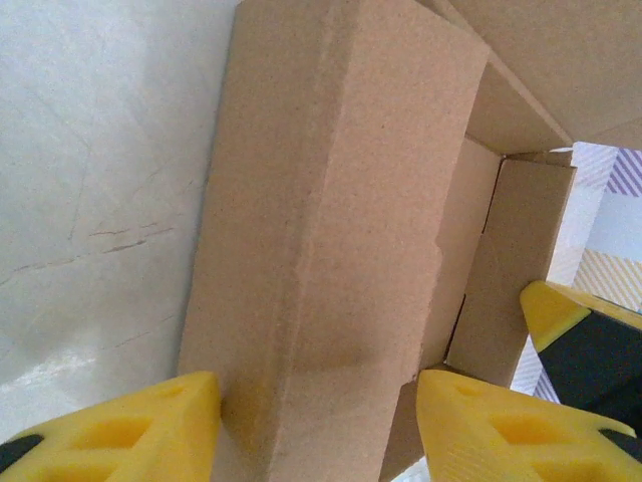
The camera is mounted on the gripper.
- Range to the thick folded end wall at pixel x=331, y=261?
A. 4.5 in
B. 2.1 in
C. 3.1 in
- C
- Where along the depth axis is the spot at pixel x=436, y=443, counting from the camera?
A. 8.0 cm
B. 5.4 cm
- A
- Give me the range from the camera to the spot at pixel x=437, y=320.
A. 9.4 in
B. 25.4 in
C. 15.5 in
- A
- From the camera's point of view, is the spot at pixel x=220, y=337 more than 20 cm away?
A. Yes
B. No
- B
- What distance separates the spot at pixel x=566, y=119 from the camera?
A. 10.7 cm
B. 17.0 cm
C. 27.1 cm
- B
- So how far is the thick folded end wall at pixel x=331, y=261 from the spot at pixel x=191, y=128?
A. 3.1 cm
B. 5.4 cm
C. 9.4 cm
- B
